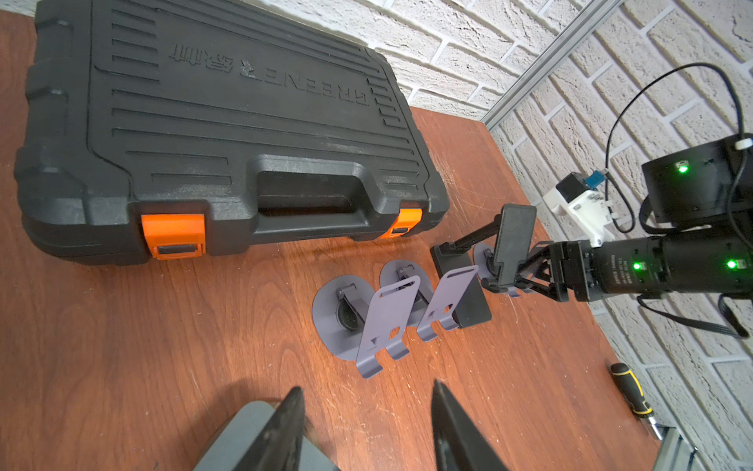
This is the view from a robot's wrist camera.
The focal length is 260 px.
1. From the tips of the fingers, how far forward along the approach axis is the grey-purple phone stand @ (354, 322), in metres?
0.156
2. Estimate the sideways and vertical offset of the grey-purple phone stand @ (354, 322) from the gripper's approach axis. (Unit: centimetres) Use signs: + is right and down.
[-1.8, 11.3]
